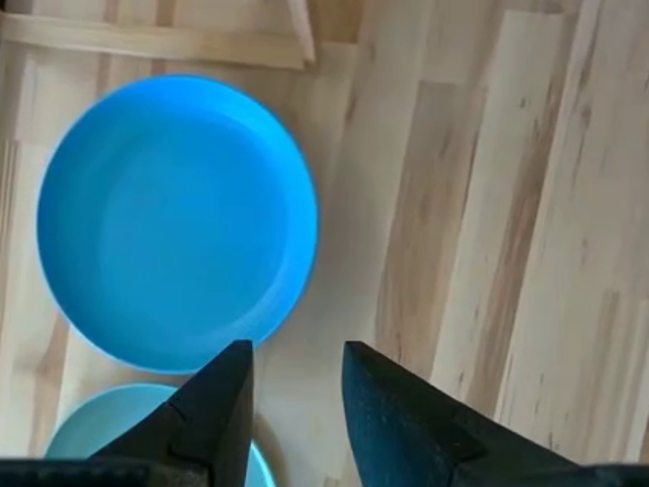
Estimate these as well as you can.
the blue plate @ x=175, y=221 sideways correction:
left by 71 mm
fingertip approach distance the blue plate @ x=175, y=221:
252 mm
